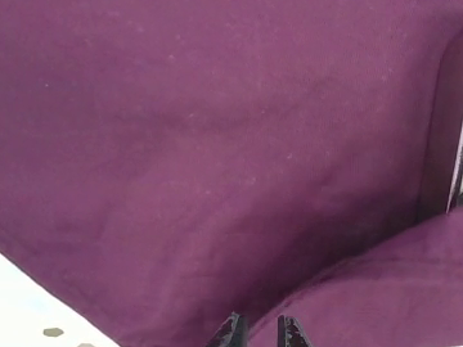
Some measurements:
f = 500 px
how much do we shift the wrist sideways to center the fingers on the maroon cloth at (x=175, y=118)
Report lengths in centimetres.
Left: 4.7cm

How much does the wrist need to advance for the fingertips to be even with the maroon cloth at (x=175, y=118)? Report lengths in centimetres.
About 12.6cm

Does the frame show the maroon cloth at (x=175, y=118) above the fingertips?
Yes

